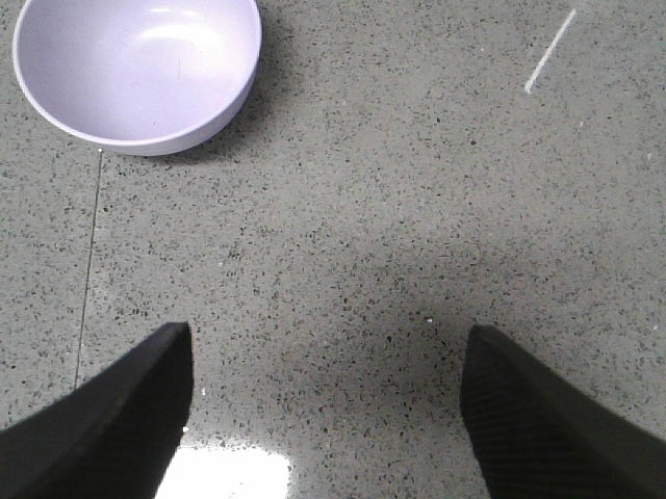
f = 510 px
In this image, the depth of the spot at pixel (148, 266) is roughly 12.1in.
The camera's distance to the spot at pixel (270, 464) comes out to 11.0in.
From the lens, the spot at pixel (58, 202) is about 12.5in away.
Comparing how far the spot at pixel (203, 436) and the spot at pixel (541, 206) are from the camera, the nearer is the spot at pixel (203, 436).
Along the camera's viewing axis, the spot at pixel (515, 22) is 14.4in out.
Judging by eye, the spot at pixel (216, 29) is 12.8in from the camera.
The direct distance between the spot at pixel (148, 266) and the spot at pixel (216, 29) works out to 6.0in.
